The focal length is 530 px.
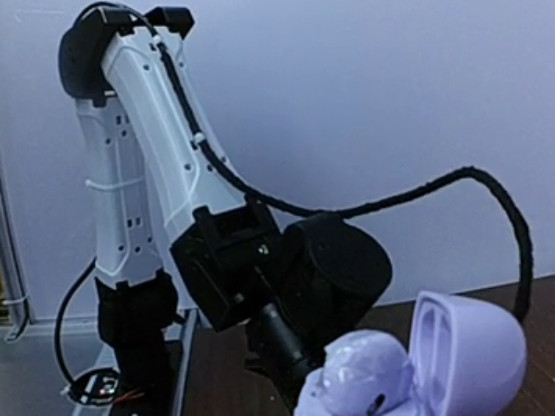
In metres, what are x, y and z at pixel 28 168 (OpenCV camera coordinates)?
(-0.382, -0.057, 0.752)

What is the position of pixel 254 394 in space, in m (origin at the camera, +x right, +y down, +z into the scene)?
(-0.030, 0.213, 0.582)

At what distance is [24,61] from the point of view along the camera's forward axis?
716mm

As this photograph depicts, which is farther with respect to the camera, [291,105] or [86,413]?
[291,105]

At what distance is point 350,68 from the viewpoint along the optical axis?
2.467ft

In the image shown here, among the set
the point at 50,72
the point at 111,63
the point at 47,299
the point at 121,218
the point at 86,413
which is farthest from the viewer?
the point at 47,299

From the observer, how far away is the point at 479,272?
839 millimetres

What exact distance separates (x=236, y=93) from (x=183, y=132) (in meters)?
0.366

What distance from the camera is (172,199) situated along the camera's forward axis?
1.304ft

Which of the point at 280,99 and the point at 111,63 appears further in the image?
the point at 280,99

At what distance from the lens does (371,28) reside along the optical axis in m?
0.740

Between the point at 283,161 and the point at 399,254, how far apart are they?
0.235 meters

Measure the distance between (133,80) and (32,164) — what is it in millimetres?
427

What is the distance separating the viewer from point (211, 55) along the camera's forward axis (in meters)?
0.735

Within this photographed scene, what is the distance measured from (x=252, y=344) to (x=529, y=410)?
31.0cm

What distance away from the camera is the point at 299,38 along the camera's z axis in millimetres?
738

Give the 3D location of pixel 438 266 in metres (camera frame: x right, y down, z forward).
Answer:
(0.260, 0.097, 0.831)

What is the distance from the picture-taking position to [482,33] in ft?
2.467

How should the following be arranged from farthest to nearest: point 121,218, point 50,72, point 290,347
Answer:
point 50,72 > point 121,218 > point 290,347

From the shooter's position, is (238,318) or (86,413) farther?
(86,413)

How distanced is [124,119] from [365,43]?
0.402m

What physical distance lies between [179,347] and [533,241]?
1.992 feet

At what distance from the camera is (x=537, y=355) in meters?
0.569
